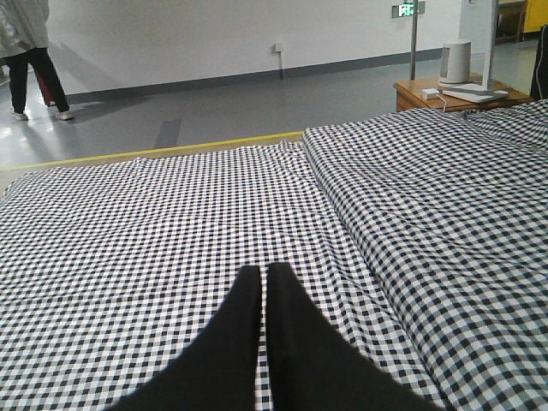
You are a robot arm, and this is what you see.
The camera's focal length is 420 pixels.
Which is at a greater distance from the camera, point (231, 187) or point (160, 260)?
point (231, 187)

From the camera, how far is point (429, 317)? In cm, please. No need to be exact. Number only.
62

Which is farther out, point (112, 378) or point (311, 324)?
point (112, 378)

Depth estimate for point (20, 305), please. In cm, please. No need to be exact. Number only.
84

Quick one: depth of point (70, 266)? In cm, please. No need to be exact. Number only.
94

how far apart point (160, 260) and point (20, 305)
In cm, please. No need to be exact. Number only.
28

